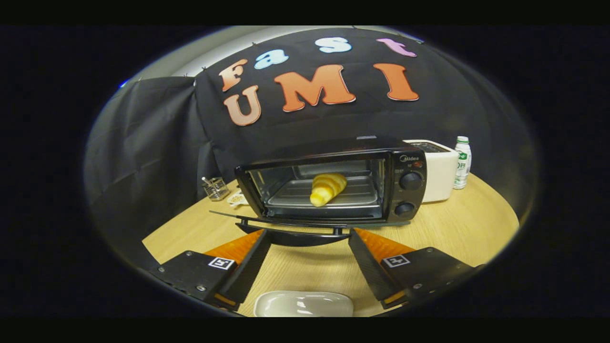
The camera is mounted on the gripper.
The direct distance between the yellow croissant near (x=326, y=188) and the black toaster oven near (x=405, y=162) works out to 15.5 cm.
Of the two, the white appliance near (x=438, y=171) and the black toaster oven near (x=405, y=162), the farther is the white appliance.
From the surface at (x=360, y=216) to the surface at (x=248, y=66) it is 107.0 cm.
